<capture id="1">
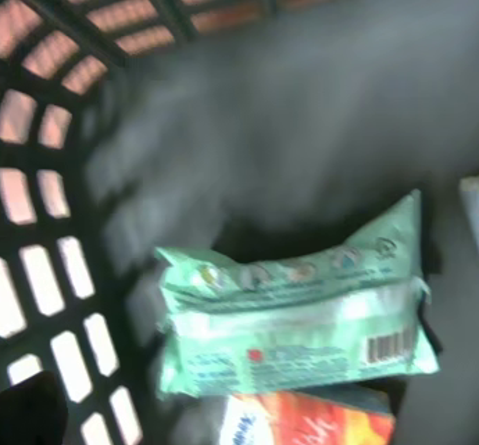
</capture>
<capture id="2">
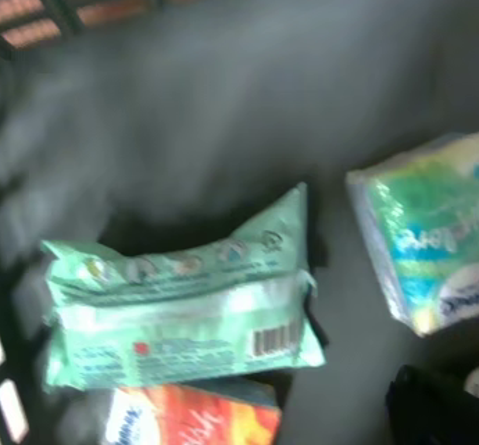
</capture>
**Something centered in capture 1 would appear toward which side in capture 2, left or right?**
left

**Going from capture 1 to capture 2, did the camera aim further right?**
yes

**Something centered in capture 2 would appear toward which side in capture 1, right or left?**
right

